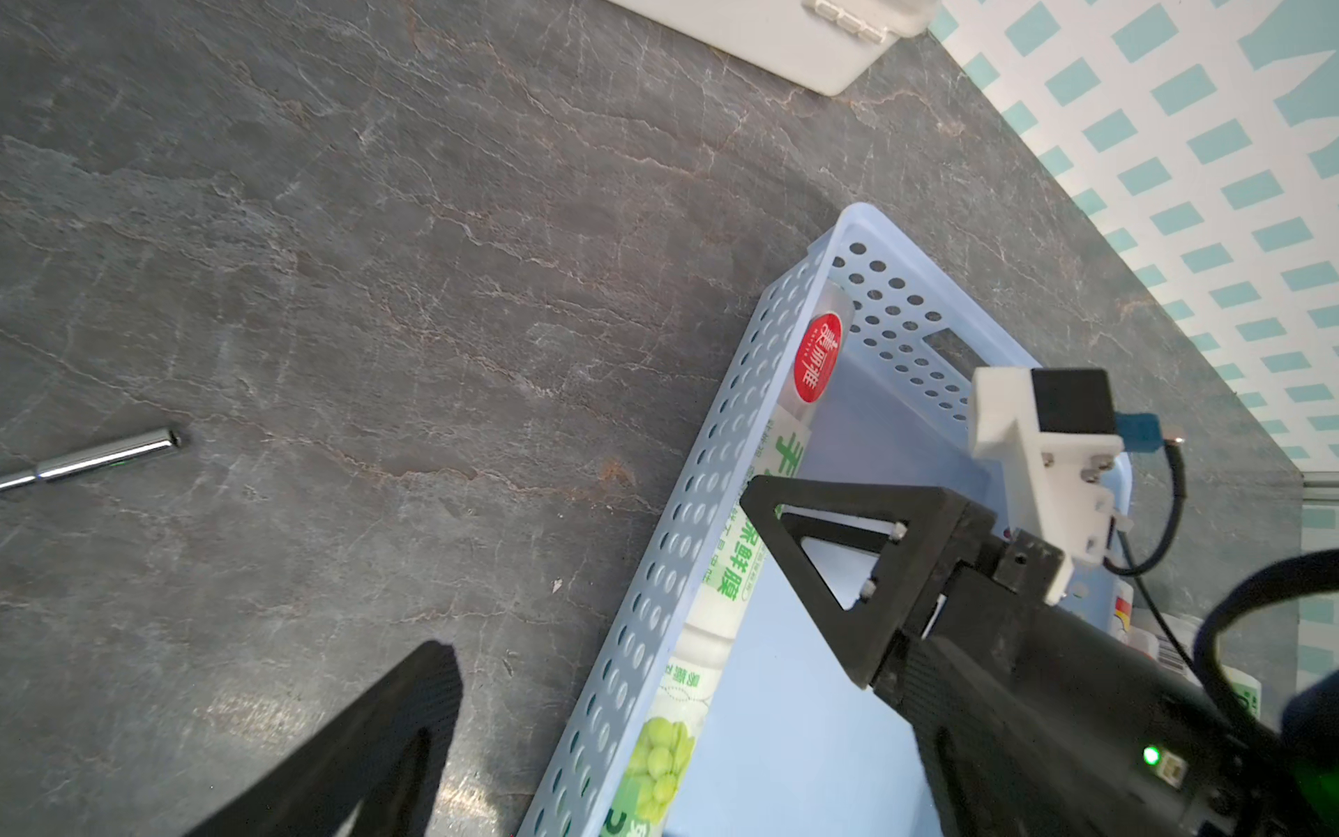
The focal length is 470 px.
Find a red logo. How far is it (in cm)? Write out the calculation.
Location: (816, 358)
Edges: (802, 399), (831, 313)
Apparent size = √((831 - 802)² + (399 - 313)²) = 91 px
Physical size ≈ 5.0 cm
Depth = focal length × physical size / apparent size = 470 × 5.0 / 91 = 25.8 cm
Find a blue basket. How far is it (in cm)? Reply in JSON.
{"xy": [839, 774], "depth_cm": 27.5}
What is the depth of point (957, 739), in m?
0.075
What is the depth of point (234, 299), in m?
0.197
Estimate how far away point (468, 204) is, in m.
0.238
